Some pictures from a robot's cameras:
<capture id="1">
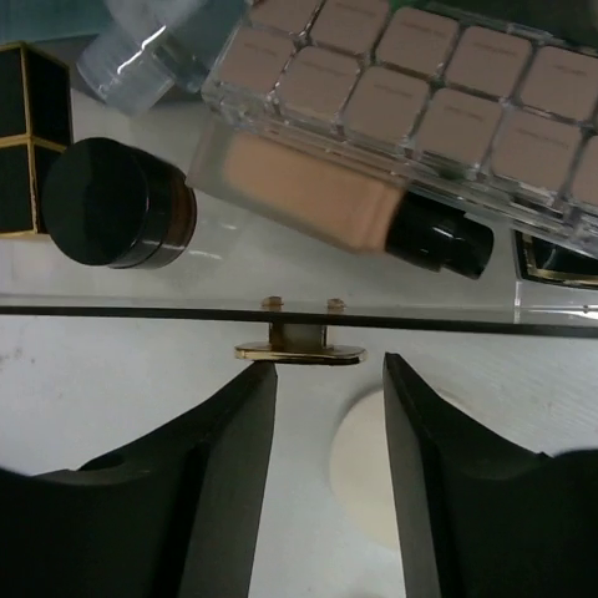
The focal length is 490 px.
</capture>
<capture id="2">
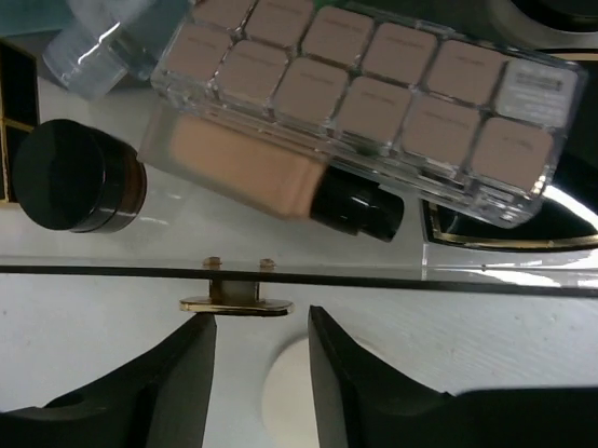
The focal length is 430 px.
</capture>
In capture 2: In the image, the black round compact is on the left.
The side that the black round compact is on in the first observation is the left.
